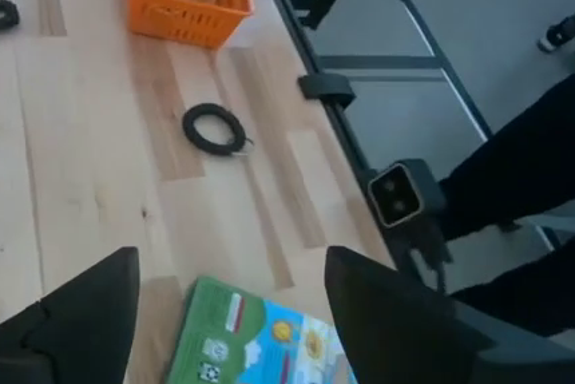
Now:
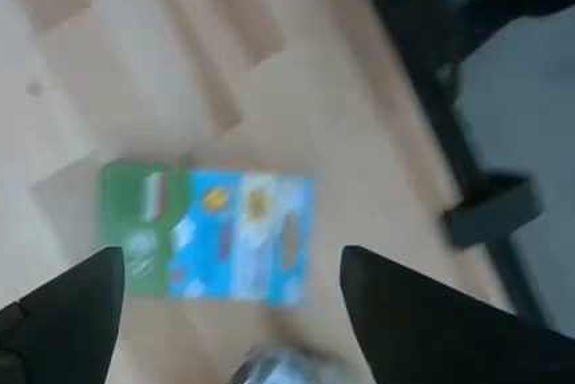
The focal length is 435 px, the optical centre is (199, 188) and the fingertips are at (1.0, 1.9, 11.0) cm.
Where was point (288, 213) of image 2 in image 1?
[337, 357]
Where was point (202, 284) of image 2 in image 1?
out of view
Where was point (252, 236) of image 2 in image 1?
[306, 373]
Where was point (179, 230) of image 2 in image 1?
[248, 349]
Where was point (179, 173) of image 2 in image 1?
[257, 299]
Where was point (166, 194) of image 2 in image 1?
[242, 314]
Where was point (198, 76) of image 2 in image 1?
[267, 245]
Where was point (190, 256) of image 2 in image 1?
[255, 376]
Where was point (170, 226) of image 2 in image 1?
[244, 341]
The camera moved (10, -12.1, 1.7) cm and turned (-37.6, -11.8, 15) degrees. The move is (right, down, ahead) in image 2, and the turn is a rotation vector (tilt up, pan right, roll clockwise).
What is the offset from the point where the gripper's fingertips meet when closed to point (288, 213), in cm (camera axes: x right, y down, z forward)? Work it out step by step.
Same point in image 1: (337, 357)
Lens distortion: small
With the camera's turn undone = (337, 357) rotated by (37.6, 11.8, -15) degrees = (449, 5)
Shift in y = 5 - 213 = -208 px
Pixels from centre = 5 - 188 = -183 px
Depth = (focal length × move down - pixels from centre × move ahead) / shift = (435 × (-12.1) - (-183) × 1.7) / (-208) = (-5263.5 - (-311.1)) / (-208) = -4952.4 / (-208) = 23.8 cm
Right of the camera = (x - centre x) × depth / focal length = (288 - 199) × 23.8 / 435 = 4.9 cm
Down from the camera = (y - centre y) × depth / focal length = (213 - 188) × 23.8 / 435 = 1.4 cm
From the fingertips = (right, down, depth) - fingertips = (4.9, 1.4, 23.8) - (1.0, 1.9, 11.0) = (3.9, -0.5, 12.8) cm
Would the fingertips close on that exact spot? no
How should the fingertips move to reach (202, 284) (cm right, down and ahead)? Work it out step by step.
Same point in image 1: out of view, so can't triangulate
Depth ≈ 24.5 cm
Right of the camera = (x - centre x) × depth / focal length = (202 - 199) × 24.5 / 435 = 0.2 cm
Down from the camera = (y - centre y) × depth / focal length = (284 - 188) × 24.5 / 435 = 5.4 cm
From the fingertips = (right, down, depth) - fingertips = (0.2, 5.4, 24.5) - (1.0, 1.9, 11.0) = (-0.8, 3.5, 13.5) cm
Would the fingertips close on that exact spot? no
